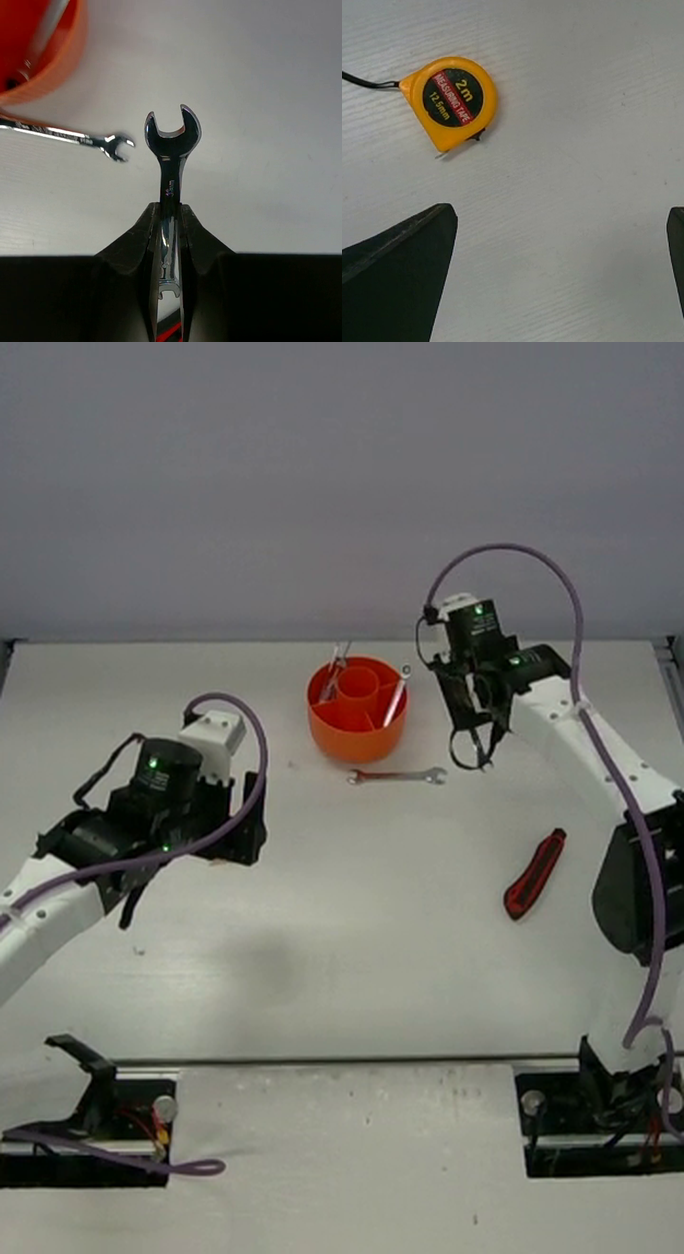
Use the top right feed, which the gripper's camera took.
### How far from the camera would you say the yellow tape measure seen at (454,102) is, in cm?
Somewhere near 29 centimetres.

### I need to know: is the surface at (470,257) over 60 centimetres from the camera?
nope

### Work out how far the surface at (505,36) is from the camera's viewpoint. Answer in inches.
I'd estimate 12 inches.

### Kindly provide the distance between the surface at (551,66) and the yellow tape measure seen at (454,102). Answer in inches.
Around 3 inches.

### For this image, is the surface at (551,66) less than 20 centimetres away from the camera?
nope

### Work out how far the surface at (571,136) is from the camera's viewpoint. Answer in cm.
It's about 31 centimetres away.

